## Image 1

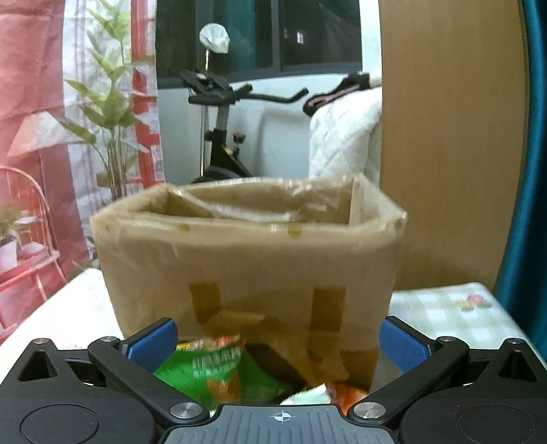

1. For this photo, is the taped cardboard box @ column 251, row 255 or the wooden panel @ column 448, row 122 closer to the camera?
The taped cardboard box.
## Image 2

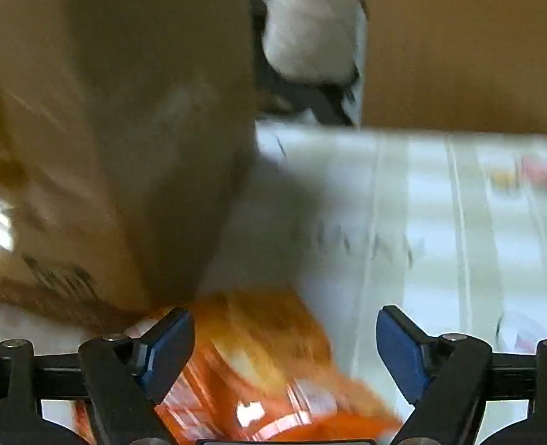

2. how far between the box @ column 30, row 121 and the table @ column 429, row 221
About 0.279 metres.
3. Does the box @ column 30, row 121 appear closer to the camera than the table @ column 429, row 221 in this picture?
Yep.
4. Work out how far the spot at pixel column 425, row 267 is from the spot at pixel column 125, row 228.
About 0.200 metres.
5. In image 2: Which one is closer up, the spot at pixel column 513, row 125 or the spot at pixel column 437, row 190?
The spot at pixel column 437, row 190.
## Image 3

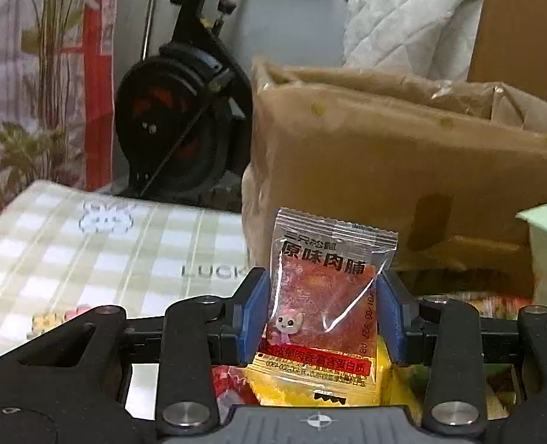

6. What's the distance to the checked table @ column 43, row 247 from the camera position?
About 0.499 metres.
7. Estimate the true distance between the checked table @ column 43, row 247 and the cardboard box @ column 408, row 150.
About 0.434 metres.
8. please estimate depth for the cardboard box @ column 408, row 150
About 0.287 metres.
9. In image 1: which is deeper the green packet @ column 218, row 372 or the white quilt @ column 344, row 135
The white quilt.
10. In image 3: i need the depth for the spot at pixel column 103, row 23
About 1.055 metres.
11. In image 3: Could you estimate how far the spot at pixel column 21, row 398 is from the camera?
About 0.063 metres.
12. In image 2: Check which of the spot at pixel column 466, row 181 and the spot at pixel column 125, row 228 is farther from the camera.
The spot at pixel column 466, row 181.
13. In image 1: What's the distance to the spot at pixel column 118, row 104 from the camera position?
About 1.013 metres.
